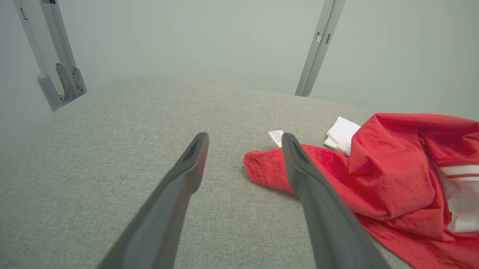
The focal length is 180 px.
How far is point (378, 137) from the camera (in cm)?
23.2
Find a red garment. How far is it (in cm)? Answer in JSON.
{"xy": [384, 180], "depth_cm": 18.2}
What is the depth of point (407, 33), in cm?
67.2
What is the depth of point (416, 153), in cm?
20.6
